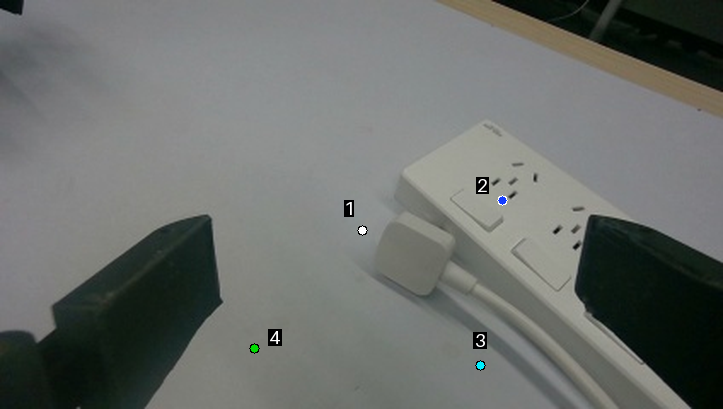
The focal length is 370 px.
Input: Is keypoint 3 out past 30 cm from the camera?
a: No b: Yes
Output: a
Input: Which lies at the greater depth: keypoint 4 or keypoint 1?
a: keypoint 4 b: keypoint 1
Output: b
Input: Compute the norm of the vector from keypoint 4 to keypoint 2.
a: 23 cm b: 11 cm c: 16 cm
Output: c
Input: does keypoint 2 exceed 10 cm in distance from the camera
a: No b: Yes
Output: b
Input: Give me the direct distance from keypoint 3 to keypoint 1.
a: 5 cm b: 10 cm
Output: b
